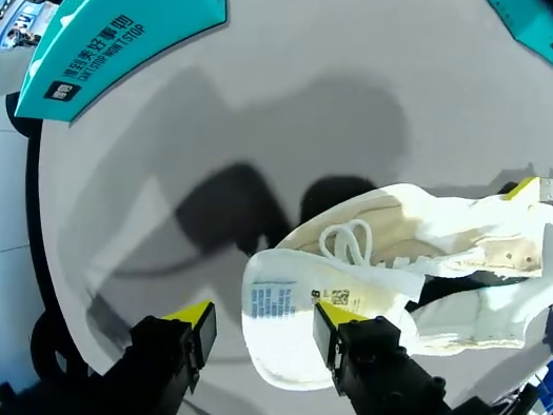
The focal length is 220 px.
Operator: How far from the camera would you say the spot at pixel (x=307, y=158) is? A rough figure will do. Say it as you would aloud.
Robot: Seven inches
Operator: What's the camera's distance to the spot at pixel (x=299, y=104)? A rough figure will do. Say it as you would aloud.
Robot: Seven inches
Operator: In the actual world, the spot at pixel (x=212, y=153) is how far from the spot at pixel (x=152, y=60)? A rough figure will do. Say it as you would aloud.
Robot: Seven inches
